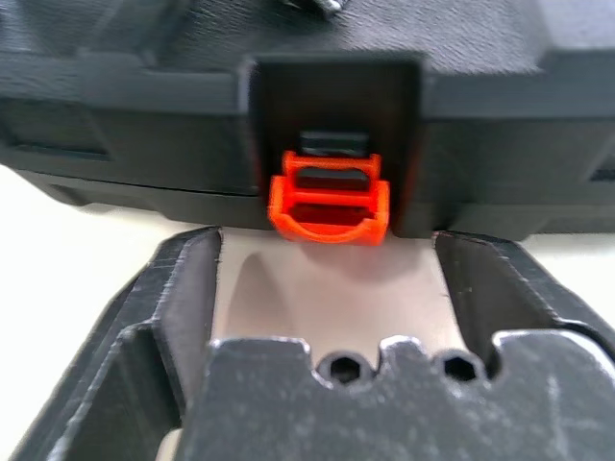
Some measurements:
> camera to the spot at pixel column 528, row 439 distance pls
It's roughly 43 mm from the lens.
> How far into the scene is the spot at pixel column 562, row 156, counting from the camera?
Looks like 77 mm.
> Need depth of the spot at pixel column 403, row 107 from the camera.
Its depth is about 82 mm.
